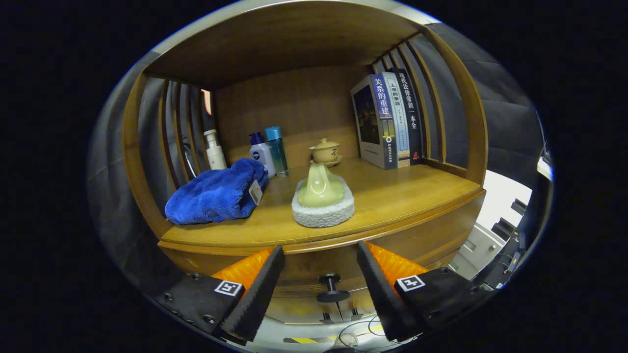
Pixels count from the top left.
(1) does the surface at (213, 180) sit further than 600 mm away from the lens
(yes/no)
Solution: No.
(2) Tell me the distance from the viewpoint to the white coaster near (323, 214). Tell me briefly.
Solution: Maybe 171 mm.
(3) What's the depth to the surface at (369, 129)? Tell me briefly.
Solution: About 367 mm from the camera.
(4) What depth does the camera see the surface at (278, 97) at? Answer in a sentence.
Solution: I'd say 423 mm.
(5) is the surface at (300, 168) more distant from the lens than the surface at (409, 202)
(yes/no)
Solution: Yes.
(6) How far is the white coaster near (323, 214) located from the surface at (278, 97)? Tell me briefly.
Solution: Somewhere around 446 mm.
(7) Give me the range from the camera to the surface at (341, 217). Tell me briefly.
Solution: Depth: 175 mm.
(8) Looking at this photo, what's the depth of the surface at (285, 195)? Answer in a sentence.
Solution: The depth is 288 mm.
